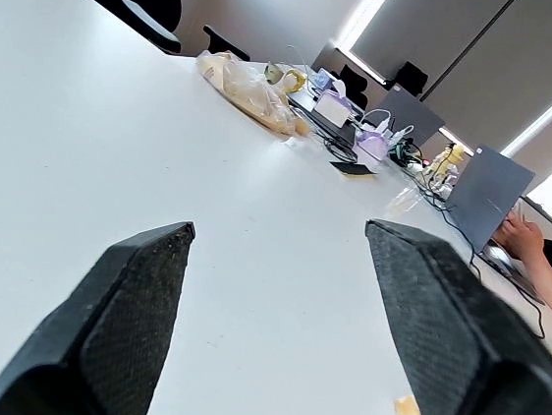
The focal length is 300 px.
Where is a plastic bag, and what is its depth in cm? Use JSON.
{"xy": [244, 87], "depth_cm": 51.8}
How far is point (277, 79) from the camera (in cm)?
82.2
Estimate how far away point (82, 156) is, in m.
0.227
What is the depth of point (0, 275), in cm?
14.2
